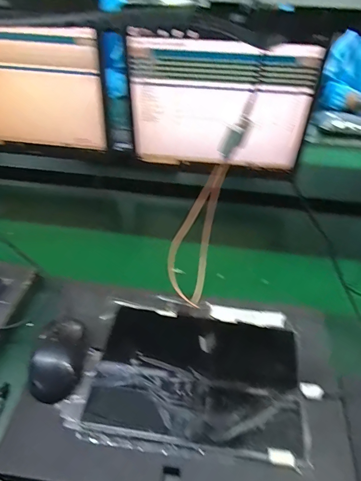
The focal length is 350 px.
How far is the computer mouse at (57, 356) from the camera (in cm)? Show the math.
Opposite edges: (66, 318), (48, 404)
Physical span: about 11.4 cm
Span in pixels = sqrt((66 - 48)^2 + (404 - 318)^2) = 88 px
Distance = focal length * physical span / span in pixels = 350 * 11.4 / 88 = 45.3 cm
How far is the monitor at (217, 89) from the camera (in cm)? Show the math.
Opposite edges: (127, 58), (324, 58)
Physical span: about 37.5 cm
Span in pixels = 324 - 127 = 197 px
Distance = focal length * physical span / span in pixels = 350 * 37.5 / 197 = 66.6 cm
